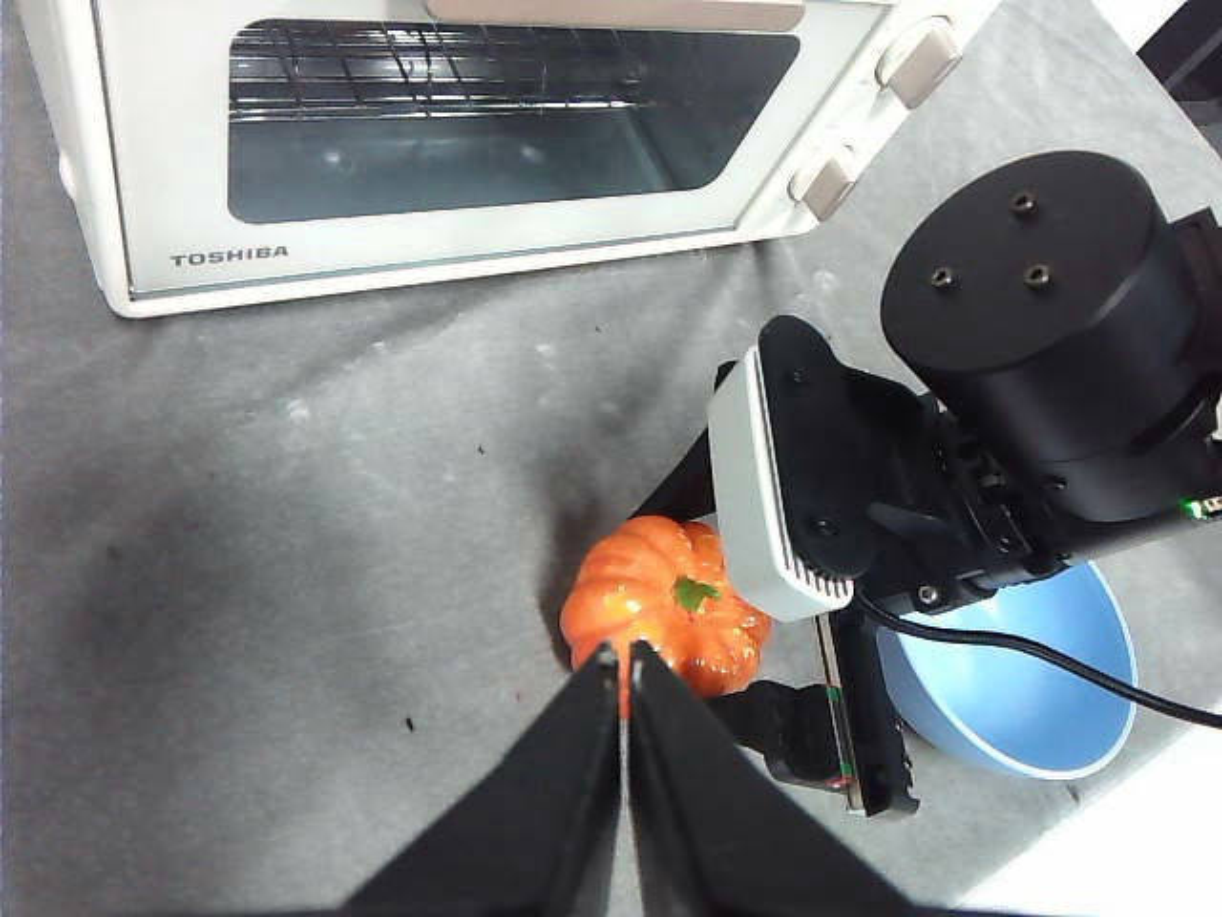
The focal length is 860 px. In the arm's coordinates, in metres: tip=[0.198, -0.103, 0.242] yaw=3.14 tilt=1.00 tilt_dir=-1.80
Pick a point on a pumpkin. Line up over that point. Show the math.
Pumpkin: pixel (650, 598)
Where the gripper would land: (416, 896)
Gap right in the image ≈ 0.064 m
Gap up in the image ≈ 0.090 m
Image right, in the arm's axes = (cos(yaw), sin(yaw)) = (cos(3.14), sin(3.14)) = (-1.000, 0.002)
Image up, in the arm's axes = (-sin(yaw), cos(yaw)) = (-0.002, -1.000)
Move = gap right × image right + gap up × image up = 0.064 × (-1.000, 0.002) + 0.090 × (-0.002, -1.000) = (-0.064, -0.090) m
Target = tip + move = (0.198, -0.103) + (-0.064, -0.090) = (0.134, -0.193) m
Length of the move = √((-0.064)² + (-0.090)²) = 0.110 m
Lined up already (within 0.02 m)? 0.110 ≥ 0.02, so no
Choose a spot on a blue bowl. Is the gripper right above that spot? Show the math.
Blue bowl: pixel (1032, 677)
Where the gripper would land: (416, 896)
Gap right in the image ≈ 0.282 m
Gap up in the image ≈ 0.105 m
Image right, in the arm's axes = (cos(yaw), sin(yaw)) = (cos(3.14), sin(3.14)) = (-1.000, 0.002)
Image up, in the arm's axes = (-sin(yaw), cos(yaw)) = (-0.002, -1.000)
Move = gap right × image right + gap up × image up = 0.282 × (-1.000, 0.002) + 0.105 × (-0.002, -1.000) = (-0.282, -0.104) m
Target = tip + move = (0.198, -0.103) + (-0.282, -0.104) = (-0.084, -0.207) m
Length of the move = √((-0.282)² + (-0.104)²) = 0.301 m
Lined up (within 0.02 m)? 0.301 ≥ 0.02, so no
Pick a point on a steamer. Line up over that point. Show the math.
Steamer: pixel (384, 255)
Where the gripper would land: (416, 896)
Gap right in the image ≈ -0.051 m
Gap up in the image ≈ 0.230 m
Image right, in the arm's axes = (cos(yaw), sin(yaw)) = (cos(3.14), sin(3.14)) = (-1.000, 0.002)
Image up, in the arm's axes = (-sin(yaw), cos(yaw)) = (-0.002, -1.000)
Move = gap right × image right + gap up × image up = -0.051 × (-1.000, 0.002) + 0.230 × (-0.002, -1.000) = (0.051, -0.230) m
Target = tip + move = (0.198, -0.103) + (0.051, -0.230) = (0.249, -0.333) m
Length of the move = √(0.051² + (-0.230)²) = 0.236 m
Lined up already (within 0.02 m)? 0.236 ≥ 0.02, so no
